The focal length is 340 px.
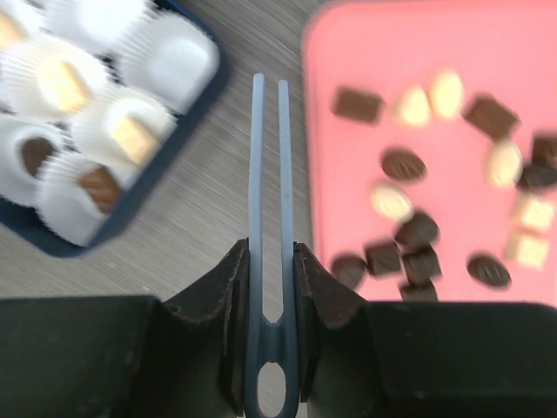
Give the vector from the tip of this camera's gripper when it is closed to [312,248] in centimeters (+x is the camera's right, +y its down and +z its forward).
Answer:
(3.0, 1.5, 13.6)

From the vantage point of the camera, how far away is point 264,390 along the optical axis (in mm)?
307

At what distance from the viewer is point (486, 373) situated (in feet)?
0.098

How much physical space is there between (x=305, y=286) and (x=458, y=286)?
0.252 metres

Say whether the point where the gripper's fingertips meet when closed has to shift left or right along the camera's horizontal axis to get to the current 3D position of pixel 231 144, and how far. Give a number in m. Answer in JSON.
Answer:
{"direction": "left", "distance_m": 0.035}

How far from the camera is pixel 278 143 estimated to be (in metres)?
0.272

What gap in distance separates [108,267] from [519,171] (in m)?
0.344

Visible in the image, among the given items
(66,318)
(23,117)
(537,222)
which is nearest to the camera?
(66,318)

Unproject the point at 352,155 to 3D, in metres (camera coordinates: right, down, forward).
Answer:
(0.058, -0.042, 0.272)

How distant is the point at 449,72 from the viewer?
25.6 cm

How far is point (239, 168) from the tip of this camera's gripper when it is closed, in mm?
138

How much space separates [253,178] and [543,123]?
0.866ft

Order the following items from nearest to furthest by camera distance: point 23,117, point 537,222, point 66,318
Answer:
point 66,318
point 23,117
point 537,222

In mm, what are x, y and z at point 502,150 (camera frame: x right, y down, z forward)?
(174, -45, 263)

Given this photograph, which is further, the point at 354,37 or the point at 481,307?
the point at 354,37

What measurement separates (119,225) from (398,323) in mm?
256

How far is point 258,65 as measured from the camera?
26.2 centimetres

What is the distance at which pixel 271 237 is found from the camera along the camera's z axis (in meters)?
0.284

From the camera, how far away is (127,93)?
9.39 inches

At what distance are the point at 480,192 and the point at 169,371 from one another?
297 millimetres

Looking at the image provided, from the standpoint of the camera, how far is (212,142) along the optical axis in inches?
10.68

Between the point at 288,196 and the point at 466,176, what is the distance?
0.673 feet

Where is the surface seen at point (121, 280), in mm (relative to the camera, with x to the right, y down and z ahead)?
(-135, 61, 289)

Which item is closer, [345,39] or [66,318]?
[66,318]

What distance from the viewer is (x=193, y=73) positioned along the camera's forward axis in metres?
0.255

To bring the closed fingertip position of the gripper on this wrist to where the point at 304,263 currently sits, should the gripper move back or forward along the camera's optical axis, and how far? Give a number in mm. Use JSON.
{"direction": "back", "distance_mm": 38}
